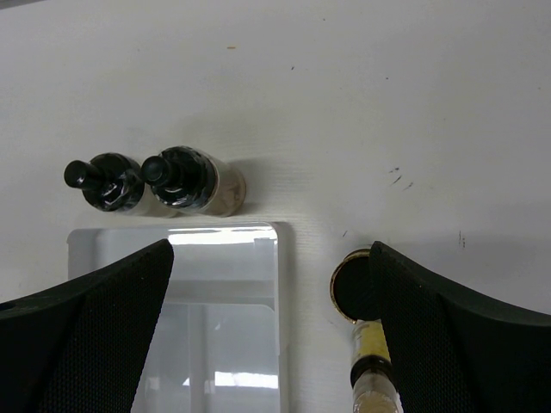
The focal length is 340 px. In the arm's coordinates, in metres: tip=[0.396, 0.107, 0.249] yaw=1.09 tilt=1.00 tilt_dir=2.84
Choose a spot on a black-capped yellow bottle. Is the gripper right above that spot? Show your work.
Black-capped yellow bottle: at (370, 342)
Going straight down, the gripper lands at: (334, 244)
Gap right in the image ≈ 0.039 m
Gap up in the image ≈ -0.083 m
Image right, in the arm's axes = (cos(yaw), sin(yaw)) = (cos(1.09), sin(1.09)) = (0.462, 0.887)
Image up, in the arm's axes = (-sin(yaw), cos(yaw)) = (-0.887, 0.462)
Move = gap right × image right + gap up × image up = 0.039 × (0.462, 0.887) + (-0.083) × (-0.887, 0.462) = (0.092, -0.004) m
Target = tip + move = (0.396, 0.107) + (0.092, -0.004) = (0.488, 0.103) m
Length of the move = √(0.092² + (-0.004)²) = 0.092 m
Lined up (within 0.02 m)? 0.092 ≥ 0.02, so no
